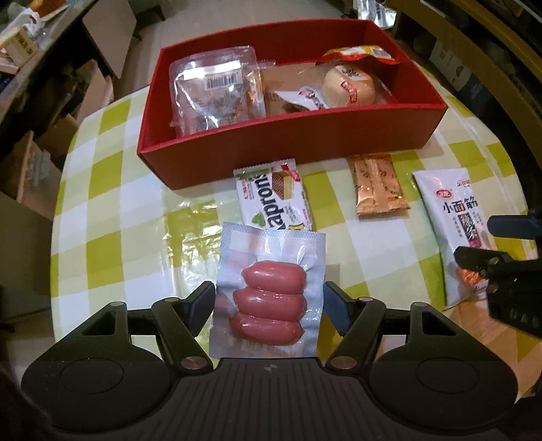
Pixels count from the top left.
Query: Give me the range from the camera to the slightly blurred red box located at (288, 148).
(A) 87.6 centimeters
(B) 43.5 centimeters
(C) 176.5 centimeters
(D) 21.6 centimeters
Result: D
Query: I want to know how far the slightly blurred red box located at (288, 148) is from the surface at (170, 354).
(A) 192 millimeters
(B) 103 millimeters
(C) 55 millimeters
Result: A
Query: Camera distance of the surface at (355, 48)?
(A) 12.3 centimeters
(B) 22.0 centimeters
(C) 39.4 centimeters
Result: B
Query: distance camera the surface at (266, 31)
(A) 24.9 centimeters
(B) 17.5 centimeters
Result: A
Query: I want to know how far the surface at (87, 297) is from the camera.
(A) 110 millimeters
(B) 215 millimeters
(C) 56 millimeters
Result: B
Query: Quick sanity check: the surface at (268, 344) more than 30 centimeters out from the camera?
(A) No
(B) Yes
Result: A
